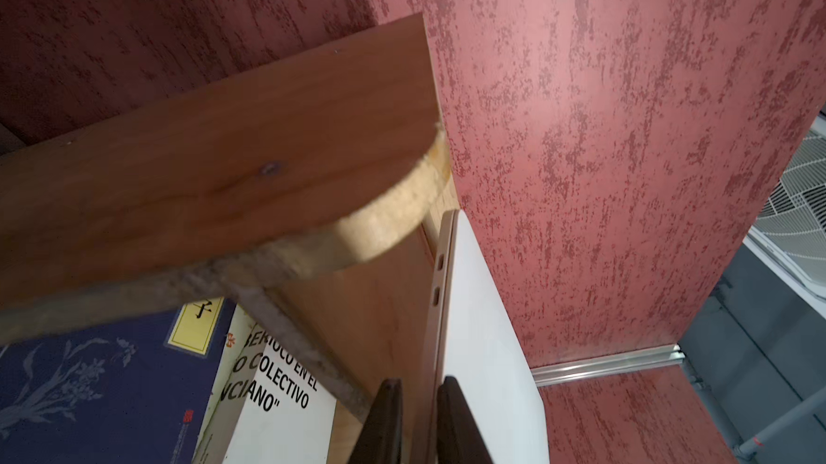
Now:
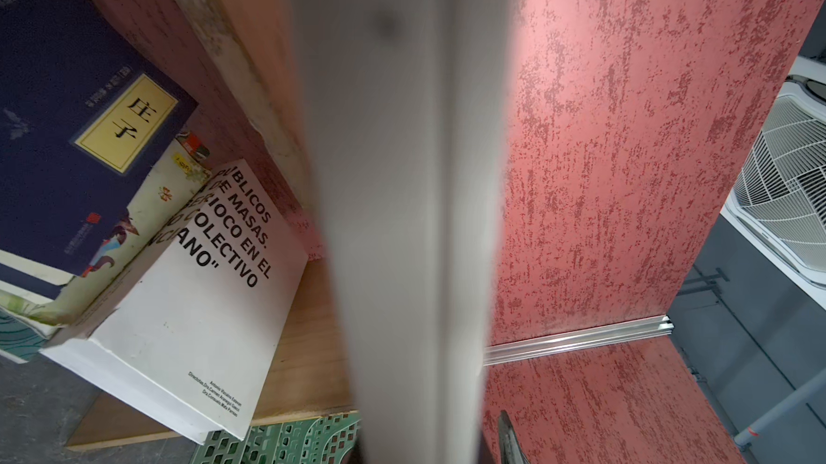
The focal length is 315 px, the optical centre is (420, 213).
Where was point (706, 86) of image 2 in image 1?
[725, 147]
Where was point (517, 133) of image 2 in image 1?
[537, 190]
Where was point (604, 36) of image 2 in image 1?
[627, 107]
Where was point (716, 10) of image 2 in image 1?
[736, 83]
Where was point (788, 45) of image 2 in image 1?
[806, 111]
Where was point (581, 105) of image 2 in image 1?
[601, 165]
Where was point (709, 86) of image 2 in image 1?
[727, 148]
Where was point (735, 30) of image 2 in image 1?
[754, 99]
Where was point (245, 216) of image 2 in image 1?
hidden
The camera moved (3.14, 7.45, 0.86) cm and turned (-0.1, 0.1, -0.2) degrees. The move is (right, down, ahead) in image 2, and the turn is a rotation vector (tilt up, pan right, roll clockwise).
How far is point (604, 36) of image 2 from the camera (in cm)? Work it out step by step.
Same point in image 1: (627, 107)
Lens distortion: small, but non-square pixels can throw off triangulation
Depth: about 36.7 cm
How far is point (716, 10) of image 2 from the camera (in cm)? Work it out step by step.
Same point in image 1: (736, 83)
Lens distortion: small, but non-square pixels can throw off triangulation
Depth: about 35.4 cm
